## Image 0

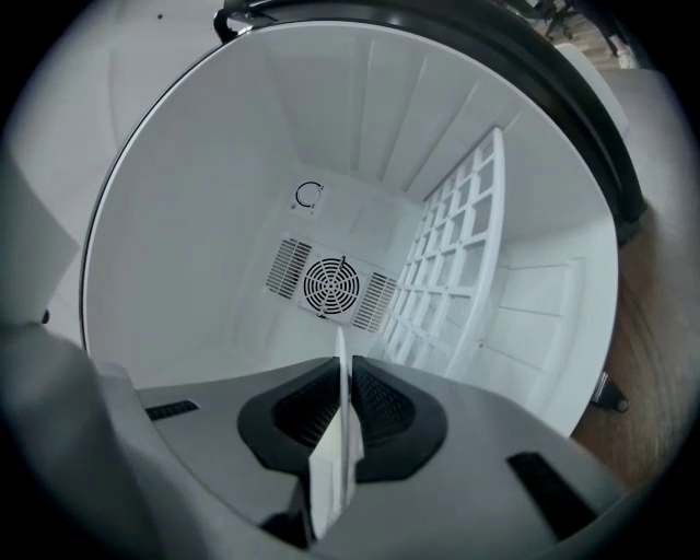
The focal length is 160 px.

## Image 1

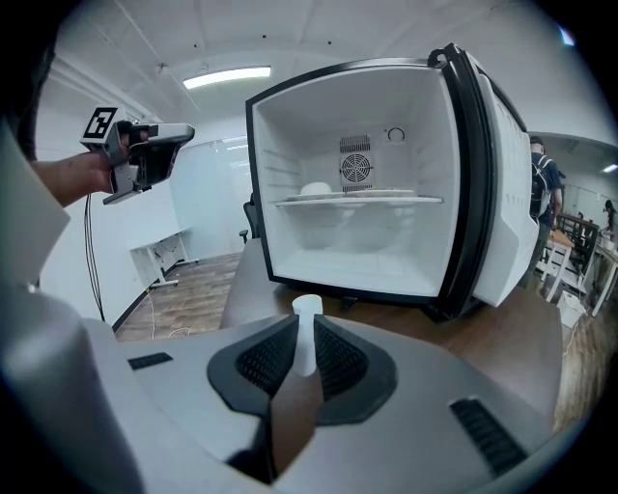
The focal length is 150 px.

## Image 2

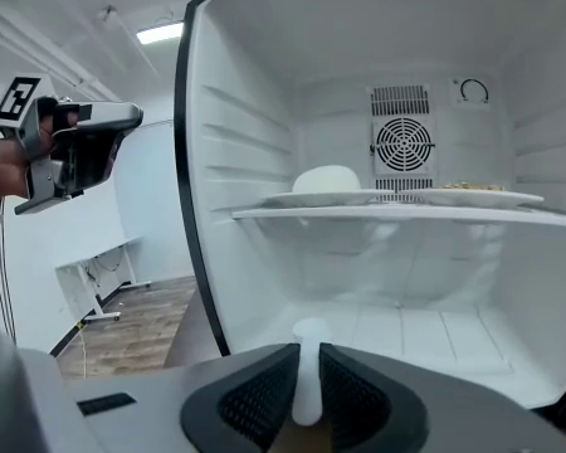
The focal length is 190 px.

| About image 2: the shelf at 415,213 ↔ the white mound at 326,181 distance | 3.9 inches |
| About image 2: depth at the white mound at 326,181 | 7.7 inches |
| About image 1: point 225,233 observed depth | 110.5 inches |
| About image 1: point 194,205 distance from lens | 97.9 inches |
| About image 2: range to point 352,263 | 12.3 inches |
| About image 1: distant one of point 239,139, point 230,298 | point 239,139 |
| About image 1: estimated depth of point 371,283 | 11.4 inches |
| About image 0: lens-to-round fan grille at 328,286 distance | 9.2 inches |
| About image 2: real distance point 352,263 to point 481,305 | 9.4 inches |
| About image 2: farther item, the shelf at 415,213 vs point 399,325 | point 399,325 |
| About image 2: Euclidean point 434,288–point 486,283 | 3.7 inches |
